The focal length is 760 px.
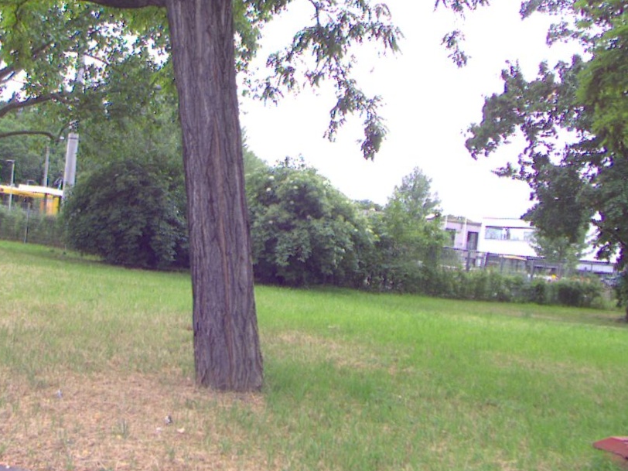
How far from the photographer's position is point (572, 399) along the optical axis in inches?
331

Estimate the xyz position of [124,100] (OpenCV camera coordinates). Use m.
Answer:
(-6.70, -4.60, 26.48)

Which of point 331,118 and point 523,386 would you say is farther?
point 331,118

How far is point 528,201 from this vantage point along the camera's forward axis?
28.8 metres

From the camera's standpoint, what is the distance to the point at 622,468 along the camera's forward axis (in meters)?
5.45

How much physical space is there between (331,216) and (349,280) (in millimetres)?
4791

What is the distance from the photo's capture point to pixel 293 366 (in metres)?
8.18

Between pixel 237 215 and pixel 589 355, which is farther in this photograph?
pixel 589 355

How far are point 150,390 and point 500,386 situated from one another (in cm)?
402

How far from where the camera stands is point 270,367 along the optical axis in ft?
24.2

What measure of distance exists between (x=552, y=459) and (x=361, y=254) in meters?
22.0

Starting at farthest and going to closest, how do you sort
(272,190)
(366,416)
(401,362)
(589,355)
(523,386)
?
(272,190), (589,355), (401,362), (523,386), (366,416)

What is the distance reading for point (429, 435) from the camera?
6105 mm

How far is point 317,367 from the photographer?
828cm

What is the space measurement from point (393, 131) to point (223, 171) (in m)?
5.29

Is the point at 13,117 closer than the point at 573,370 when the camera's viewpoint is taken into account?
No

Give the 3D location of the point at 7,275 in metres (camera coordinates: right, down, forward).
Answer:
(-6.18, 0.77, 14.76)

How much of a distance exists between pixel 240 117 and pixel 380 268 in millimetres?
21133

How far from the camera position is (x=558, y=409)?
787cm

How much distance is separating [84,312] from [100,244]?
16772mm

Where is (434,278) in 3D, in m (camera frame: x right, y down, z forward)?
(4.47, 1.62, 29.77)

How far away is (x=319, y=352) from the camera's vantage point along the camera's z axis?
9915 mm

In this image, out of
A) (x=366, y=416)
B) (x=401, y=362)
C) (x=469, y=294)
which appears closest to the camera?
(x=366, y=416)
